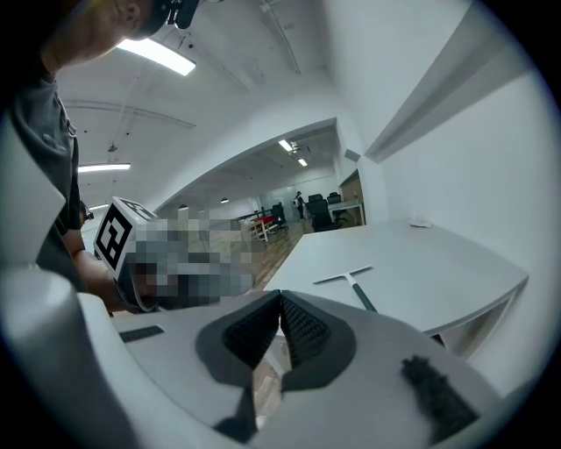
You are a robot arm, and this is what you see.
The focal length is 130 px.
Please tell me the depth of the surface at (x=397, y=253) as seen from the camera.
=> About 482 mm.
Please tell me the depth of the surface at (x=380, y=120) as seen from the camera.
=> About 728 mm.
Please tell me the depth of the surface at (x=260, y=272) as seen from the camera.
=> About 2340 mm.
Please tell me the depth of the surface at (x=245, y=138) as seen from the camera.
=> About 2032 mm.
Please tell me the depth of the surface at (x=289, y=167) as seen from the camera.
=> About 5351 mm.
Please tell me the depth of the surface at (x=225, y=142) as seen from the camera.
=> About 2185 mm.
